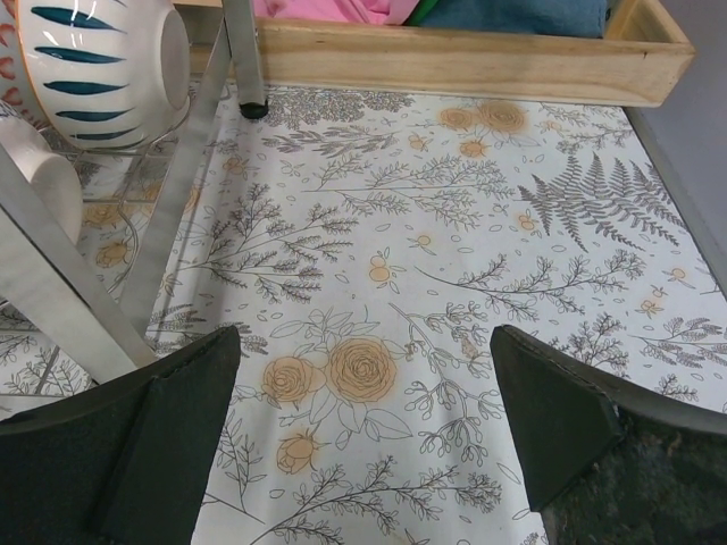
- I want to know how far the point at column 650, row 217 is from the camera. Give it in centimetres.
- 32.9 centimetres, roughly.
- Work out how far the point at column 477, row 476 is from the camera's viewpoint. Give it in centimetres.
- Maybe 22.1 centimetres.
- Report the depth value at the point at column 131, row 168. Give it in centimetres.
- 32.1 centimetres from the camera.
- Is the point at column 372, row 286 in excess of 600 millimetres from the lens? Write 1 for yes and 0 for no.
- 0
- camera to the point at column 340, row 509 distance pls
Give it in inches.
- Maybe 8.2 inches.
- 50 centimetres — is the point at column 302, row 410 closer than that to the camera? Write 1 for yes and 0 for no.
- 1
